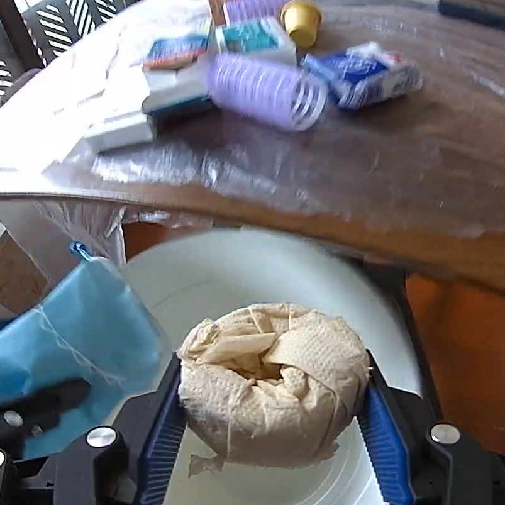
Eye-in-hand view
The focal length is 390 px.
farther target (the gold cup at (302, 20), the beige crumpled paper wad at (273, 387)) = The gold cup.
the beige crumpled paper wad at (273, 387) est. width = 49 millimeters.
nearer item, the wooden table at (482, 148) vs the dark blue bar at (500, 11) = The wooden table.
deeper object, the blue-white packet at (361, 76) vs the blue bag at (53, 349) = The blue-white packet.
